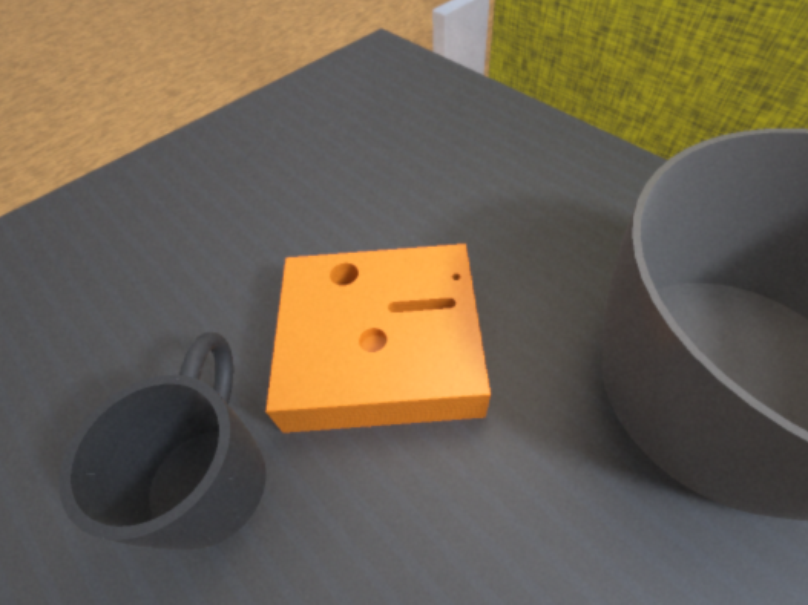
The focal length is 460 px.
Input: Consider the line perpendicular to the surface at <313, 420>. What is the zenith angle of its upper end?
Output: Approximately 90°.
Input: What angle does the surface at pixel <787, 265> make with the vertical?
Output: Approximately 13°.
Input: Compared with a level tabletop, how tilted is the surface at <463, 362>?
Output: Approximately 0°.
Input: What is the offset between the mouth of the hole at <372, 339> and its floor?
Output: Approximately 0.8 centimetres.
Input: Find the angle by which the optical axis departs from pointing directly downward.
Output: Approximately 36°.
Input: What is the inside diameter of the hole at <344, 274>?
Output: Approximately 1.8 centimetres.
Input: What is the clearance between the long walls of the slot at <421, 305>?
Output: Approximately 0.8 centimetres.
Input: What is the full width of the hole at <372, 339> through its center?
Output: Approximately 1.6 centimetres.
